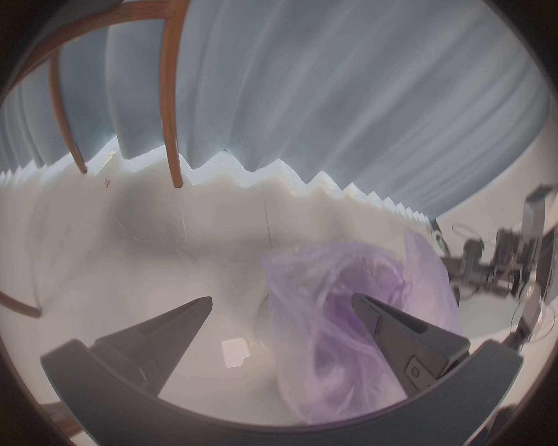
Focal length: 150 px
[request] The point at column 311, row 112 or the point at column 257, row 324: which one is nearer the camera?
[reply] point at column 257, row 324
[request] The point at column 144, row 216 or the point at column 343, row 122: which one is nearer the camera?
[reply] point at column 144, row 216
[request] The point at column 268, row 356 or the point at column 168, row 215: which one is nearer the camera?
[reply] point at column 268, row 356
